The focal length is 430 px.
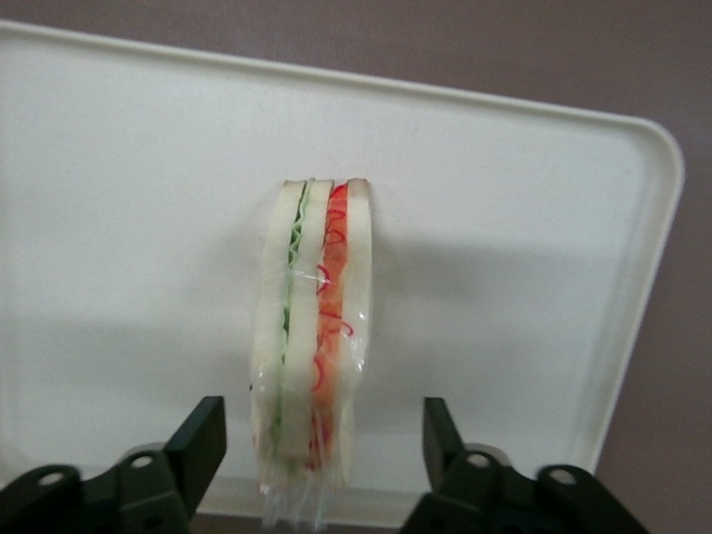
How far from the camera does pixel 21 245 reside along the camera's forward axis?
0.235 metres

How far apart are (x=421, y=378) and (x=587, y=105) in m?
0.180

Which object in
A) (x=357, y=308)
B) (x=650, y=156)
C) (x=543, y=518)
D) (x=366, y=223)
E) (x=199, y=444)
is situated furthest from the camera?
(x=650, y=156)

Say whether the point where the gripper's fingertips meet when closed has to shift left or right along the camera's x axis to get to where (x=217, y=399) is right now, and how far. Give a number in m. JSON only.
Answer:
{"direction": "left", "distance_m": 0.036}

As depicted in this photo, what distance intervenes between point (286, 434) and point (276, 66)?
174 millimetres

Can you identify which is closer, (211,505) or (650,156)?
(650,156)

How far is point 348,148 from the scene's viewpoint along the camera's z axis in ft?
0.755

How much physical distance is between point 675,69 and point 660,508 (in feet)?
0.925

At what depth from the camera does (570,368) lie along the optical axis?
0.878 ft

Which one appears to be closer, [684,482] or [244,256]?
[244,256]

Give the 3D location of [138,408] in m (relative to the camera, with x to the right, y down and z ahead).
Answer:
(-0.134, 0.083, 0.261)

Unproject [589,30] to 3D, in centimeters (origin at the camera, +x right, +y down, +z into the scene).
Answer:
(11.9, -12.5, 22.2)

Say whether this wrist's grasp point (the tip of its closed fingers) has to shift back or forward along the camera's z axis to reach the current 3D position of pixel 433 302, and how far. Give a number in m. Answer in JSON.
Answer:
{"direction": "forward", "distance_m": 0.089}

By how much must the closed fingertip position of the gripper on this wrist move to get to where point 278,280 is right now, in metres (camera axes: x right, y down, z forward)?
(-0.024, -0.049, 0.030)

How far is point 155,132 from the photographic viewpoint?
0.735 ft

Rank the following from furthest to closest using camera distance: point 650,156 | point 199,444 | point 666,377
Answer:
point 666,377 > point 650,156 > point 199,444

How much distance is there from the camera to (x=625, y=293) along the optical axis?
0.843ft

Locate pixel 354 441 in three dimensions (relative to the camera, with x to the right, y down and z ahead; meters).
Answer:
(-0.003, 0.107, 0.274)

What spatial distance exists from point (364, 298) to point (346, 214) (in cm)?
4.7

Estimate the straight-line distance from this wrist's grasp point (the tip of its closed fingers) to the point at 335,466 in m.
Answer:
0.026

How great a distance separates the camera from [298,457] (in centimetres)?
17.0

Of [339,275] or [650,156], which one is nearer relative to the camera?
[339,275]

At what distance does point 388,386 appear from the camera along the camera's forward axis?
0.869ft

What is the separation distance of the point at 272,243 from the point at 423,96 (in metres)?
0.110

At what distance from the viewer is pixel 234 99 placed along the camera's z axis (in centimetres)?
22.2

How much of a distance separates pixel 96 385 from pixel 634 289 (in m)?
0.327

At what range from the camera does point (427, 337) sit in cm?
25.8
